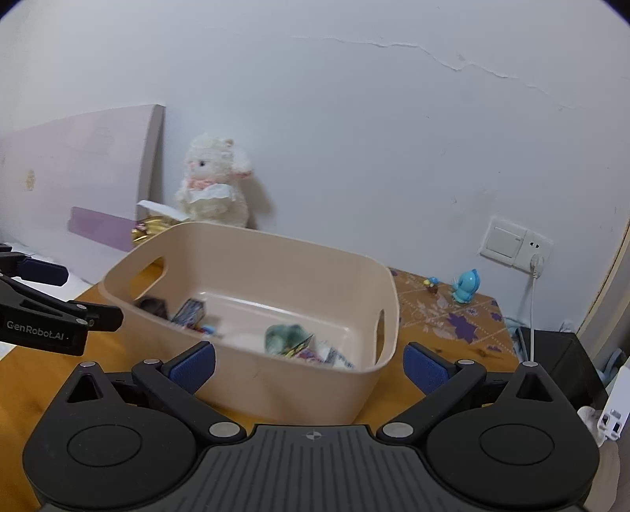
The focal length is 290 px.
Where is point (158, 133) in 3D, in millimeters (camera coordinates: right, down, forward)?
(-397, -371, 618)

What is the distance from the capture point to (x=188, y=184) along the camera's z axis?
53.8 cm

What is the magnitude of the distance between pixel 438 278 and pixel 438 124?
0.326 m

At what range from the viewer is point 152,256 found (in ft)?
1.112

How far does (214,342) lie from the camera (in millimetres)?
208

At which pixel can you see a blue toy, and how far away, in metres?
[467,286], 0.523 metres

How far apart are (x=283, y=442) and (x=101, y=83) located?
3.420 ft

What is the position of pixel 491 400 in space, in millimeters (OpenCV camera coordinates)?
(60, 42, 80)

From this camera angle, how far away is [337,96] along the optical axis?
49.3 centimetres

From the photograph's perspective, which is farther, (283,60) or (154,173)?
(154,173)

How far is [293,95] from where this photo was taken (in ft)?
1.683

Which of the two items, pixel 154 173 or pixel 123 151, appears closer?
pixel 123 151

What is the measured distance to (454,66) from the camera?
400 mm

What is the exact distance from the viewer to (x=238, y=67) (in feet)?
1.652

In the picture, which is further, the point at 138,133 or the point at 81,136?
the point at 81,136

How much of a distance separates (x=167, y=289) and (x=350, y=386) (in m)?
0.292

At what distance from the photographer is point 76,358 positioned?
0.926ft

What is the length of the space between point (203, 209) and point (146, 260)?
0.226 m
